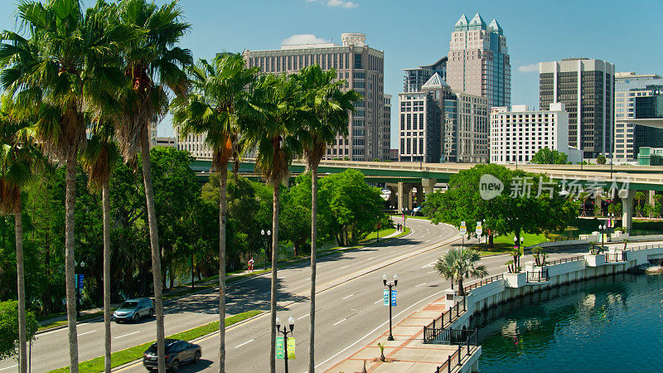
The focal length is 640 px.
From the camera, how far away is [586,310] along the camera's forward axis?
64.4 meters

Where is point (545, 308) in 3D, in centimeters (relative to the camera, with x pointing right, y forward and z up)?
(2180, 6562, -1244)

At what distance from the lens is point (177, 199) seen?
55.0 meters

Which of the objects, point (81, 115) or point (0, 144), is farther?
point (0, 144)

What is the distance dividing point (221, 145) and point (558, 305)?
52288 millimetres

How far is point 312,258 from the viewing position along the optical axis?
31844 mm

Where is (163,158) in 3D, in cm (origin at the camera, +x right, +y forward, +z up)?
(-1491, 5728, 247)

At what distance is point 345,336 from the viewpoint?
4209 cm

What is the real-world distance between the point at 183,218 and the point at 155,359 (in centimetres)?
2427

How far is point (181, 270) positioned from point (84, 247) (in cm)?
1283

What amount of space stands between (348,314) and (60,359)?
20.5 m

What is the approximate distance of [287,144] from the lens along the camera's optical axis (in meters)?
28.5

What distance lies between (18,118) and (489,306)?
51.1m

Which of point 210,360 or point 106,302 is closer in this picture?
point 106,302

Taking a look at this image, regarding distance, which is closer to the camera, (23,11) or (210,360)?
(23,11)

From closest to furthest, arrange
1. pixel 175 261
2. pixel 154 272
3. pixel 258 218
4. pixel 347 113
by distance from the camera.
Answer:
pixel 154 272, pixel 347 113, pixel 175 261, pixel 258 218

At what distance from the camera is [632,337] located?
53094 millimetres

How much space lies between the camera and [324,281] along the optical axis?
6150 cm

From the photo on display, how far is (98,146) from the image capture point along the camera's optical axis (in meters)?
21.2

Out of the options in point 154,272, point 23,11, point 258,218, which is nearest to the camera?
point 23,11

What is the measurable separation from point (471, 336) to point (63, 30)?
107 ft

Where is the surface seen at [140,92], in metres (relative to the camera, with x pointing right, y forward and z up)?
(-6.20, 20.94, 3.05)

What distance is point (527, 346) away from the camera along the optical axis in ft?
168
